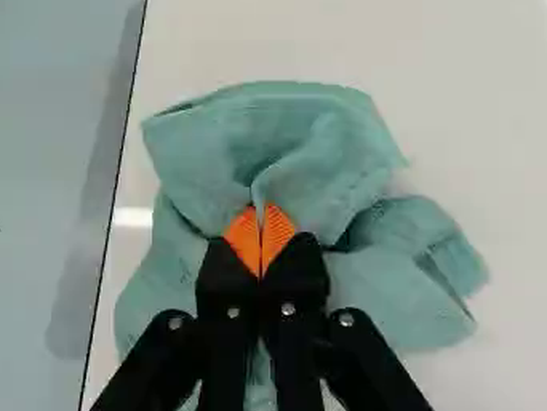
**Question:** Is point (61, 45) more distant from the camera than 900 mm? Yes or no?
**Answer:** Yes.

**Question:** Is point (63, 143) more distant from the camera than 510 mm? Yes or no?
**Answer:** Yes.

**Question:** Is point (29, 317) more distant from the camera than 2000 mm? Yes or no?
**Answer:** No.

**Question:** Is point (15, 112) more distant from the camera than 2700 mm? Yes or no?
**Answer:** No.

